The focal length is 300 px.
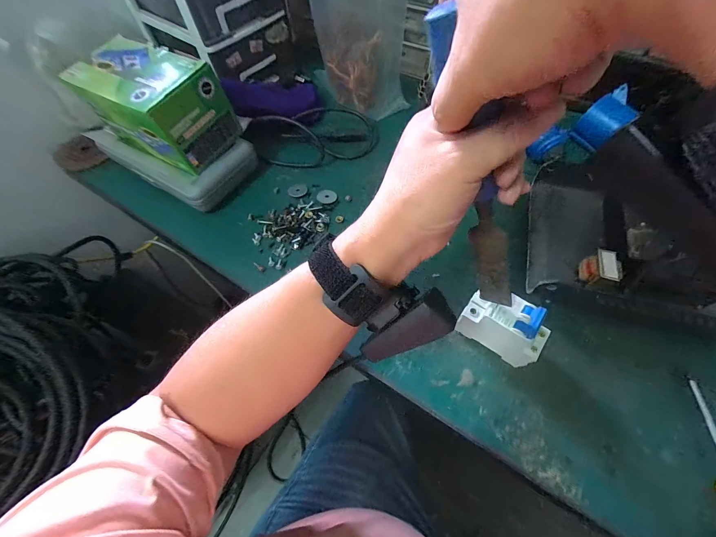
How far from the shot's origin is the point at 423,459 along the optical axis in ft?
3.064

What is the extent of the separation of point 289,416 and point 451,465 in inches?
21.45

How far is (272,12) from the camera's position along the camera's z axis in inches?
20.73

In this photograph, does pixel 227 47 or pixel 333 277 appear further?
pixel 227 47

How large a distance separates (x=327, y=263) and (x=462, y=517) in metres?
1.050

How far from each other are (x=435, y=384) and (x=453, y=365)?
0.095ft

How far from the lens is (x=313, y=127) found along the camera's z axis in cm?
48.3

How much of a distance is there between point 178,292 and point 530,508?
1.266 metres

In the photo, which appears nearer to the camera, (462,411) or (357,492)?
(462,411)

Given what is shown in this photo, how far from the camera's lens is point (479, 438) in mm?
293

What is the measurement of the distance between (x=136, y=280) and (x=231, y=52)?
2.000ft

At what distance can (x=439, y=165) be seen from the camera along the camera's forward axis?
0.526 feet

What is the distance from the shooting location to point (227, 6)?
1.553 ft

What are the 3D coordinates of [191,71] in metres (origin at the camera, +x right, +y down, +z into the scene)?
(-0.193, -0.229, 0.354)

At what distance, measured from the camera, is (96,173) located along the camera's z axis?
0.493 meters

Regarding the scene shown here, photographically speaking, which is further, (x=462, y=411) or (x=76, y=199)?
(x=76, y=199)

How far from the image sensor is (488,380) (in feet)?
1.047

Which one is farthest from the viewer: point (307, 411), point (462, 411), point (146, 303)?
point (307, 411)

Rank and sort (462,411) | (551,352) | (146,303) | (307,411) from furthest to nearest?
(307,411) → (146,303) → (551,352) → (462,411)

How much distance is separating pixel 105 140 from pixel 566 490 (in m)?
0.724

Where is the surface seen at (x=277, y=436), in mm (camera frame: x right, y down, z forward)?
(-269, 561, 1016)

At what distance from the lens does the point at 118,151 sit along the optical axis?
46.4cm

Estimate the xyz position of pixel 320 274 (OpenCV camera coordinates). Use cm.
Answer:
(-2.4, 0.4, 19.5)
